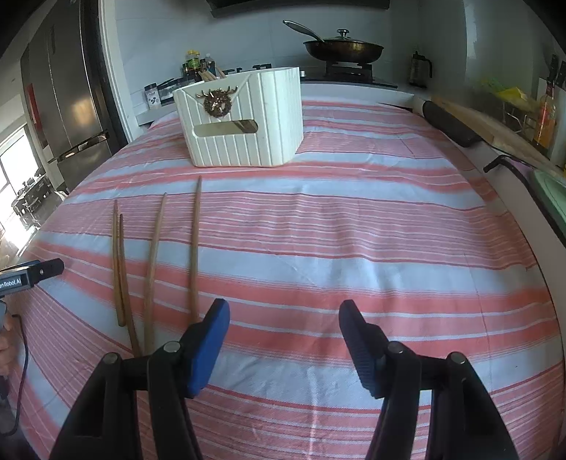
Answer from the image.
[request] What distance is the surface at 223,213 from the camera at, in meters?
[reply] 0.221 meters
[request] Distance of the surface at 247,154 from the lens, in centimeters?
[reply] 28.0 centimeters
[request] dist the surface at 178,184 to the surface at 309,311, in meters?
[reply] 0.244 meters
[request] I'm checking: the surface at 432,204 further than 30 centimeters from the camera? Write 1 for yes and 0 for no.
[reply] 0
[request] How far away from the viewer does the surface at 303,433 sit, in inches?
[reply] 3.2 inches
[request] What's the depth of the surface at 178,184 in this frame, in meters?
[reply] 0.282 meters
